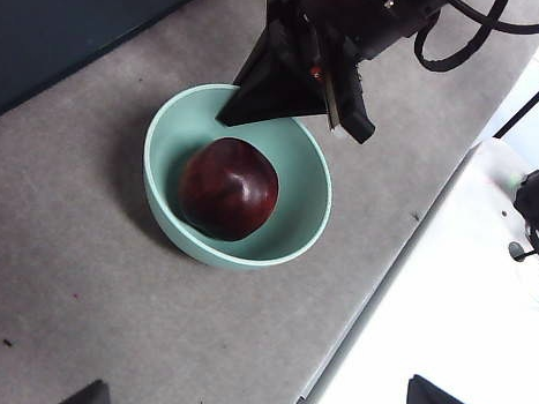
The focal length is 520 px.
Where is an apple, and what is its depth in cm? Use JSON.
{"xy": [230, 185], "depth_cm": 30.4}
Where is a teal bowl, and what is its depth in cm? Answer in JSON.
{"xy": [184, 126], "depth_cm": 33.6}
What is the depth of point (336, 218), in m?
0.40
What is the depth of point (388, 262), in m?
0.41
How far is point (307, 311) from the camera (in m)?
0.37
